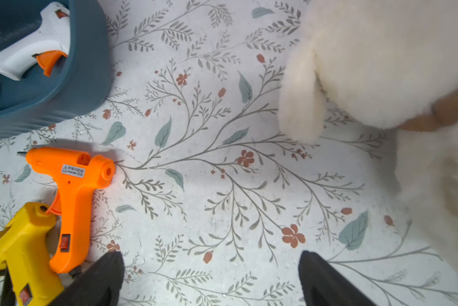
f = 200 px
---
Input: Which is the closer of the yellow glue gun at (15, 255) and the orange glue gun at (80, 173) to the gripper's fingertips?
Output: The orange glue gun.
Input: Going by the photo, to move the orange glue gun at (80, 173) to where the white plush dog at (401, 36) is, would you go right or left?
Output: Right.
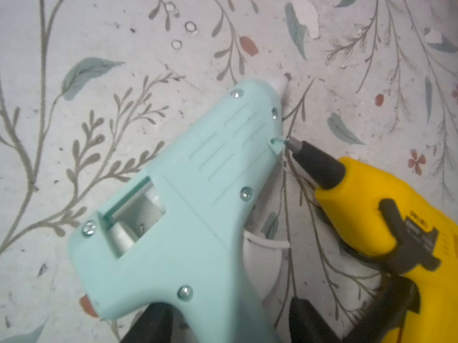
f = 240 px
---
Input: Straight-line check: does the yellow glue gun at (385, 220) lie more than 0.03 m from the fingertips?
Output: Yep.
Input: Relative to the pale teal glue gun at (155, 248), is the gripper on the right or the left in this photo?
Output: Right.
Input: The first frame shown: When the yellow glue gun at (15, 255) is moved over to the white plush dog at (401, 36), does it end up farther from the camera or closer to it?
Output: Closer.
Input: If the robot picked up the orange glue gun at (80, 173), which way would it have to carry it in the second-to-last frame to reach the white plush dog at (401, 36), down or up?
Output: Up.
